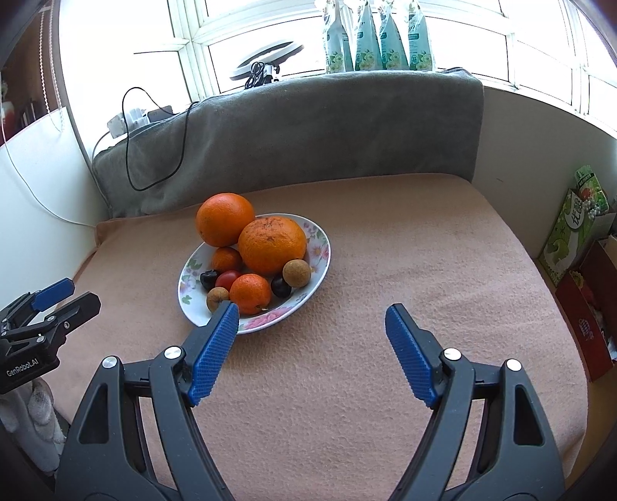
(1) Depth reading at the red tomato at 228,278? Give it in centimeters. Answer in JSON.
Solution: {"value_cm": 23.7}
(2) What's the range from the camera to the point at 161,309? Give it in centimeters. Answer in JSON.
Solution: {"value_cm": 25.8}
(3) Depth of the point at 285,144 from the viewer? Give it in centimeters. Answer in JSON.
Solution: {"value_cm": 34.2}
